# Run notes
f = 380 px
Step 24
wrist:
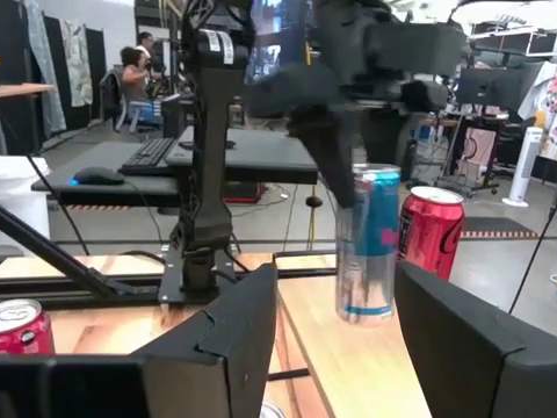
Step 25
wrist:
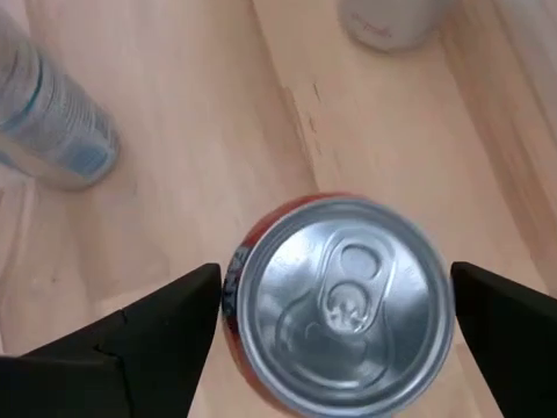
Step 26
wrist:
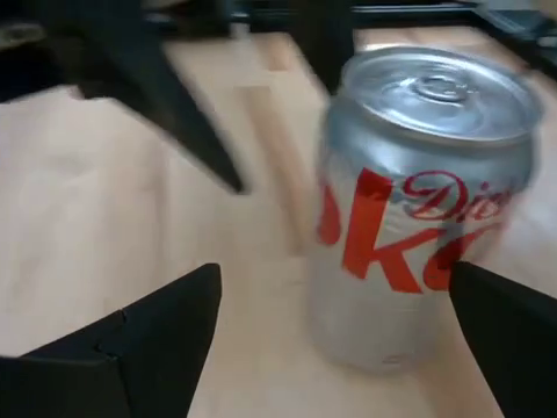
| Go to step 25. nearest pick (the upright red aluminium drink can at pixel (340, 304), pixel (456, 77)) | upright red aluminium drink can at pixel (340, 304) |
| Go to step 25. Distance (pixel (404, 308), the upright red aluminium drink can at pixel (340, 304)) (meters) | 0.016 |
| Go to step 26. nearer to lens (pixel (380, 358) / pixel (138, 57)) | pixel (138, 57) |
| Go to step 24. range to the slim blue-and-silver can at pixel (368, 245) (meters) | 0.309 |
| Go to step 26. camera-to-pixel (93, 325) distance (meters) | 0.070 |
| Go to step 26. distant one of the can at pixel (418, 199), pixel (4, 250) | pixel (4, 250) |
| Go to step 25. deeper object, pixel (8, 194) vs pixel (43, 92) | pixel (8, 194) |
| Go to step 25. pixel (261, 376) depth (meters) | 0.085 |
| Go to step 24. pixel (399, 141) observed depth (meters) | 0.324 |
